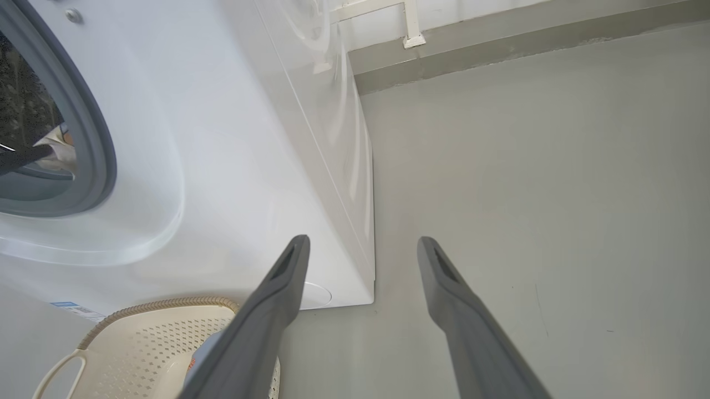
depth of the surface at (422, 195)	52.5 cm.
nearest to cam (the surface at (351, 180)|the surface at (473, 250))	The surface at (351, 180).
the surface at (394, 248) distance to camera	46.6 cm.
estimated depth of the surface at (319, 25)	30.8 cm.
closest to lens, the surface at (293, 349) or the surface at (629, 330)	The surface at (629, 330).
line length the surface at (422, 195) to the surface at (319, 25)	33.6 cm.
